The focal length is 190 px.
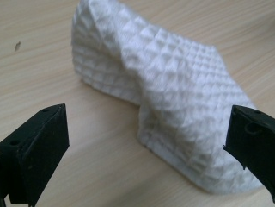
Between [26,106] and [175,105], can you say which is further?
[26,106]

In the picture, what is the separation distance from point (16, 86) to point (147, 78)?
15.7cm

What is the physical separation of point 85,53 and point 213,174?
13.7 cm

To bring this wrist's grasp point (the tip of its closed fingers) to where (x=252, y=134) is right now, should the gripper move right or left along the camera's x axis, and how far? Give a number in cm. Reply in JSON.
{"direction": "right", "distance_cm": 4.1}

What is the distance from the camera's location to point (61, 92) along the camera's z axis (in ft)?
0.622

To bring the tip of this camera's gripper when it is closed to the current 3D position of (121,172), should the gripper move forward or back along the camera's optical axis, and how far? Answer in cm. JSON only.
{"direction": "forward", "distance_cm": 4.2}

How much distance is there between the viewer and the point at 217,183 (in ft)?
0.461

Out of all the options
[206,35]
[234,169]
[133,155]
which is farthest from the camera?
[206,35]

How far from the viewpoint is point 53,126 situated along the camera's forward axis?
0.262ft

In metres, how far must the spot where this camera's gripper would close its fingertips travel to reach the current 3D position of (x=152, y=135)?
0.049

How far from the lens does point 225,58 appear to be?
0.747ft

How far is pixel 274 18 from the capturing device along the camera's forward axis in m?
0.274

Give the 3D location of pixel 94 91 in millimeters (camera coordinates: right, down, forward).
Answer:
(-45, -12, 193)

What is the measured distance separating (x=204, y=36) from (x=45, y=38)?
0.670 feet

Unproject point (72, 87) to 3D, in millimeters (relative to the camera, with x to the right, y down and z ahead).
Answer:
(-69, -17, 194)

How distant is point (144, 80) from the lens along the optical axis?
0.107m

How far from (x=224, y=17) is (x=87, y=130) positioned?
0.246 m

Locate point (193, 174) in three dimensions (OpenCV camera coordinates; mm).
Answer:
(44, 56, 148)

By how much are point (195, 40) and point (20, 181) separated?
23.9cm

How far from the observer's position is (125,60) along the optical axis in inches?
4.15

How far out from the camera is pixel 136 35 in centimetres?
10.7

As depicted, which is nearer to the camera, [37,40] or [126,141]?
[126,141]

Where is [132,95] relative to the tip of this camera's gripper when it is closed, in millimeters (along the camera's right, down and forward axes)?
(-11, -14, 59)

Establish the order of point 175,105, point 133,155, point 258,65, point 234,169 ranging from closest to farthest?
point 175,105 < point 234,169 < point 133,155 < point 258,65

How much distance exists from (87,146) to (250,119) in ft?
0.424

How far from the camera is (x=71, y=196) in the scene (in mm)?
143
